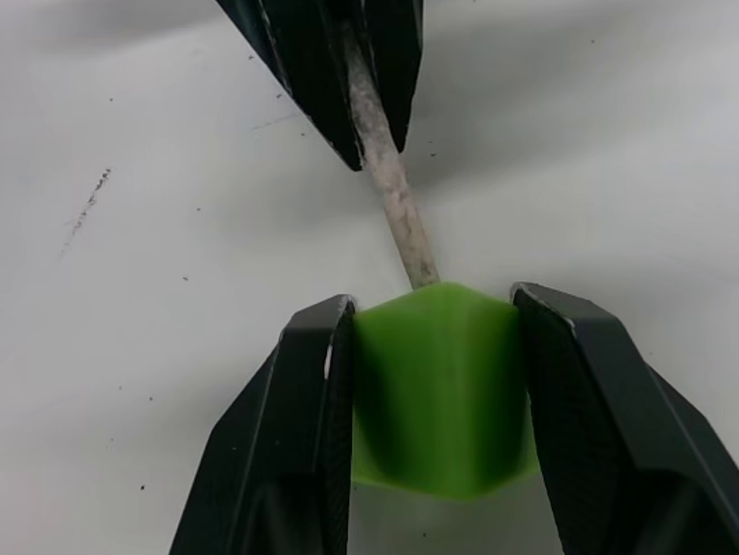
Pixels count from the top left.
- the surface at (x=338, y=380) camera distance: 0.07 m
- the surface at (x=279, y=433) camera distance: 0.06 m
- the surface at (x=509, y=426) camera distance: 0.08 m
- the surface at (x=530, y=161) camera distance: 0.11 m
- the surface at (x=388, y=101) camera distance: 0.08 m
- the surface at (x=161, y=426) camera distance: 0.10 m
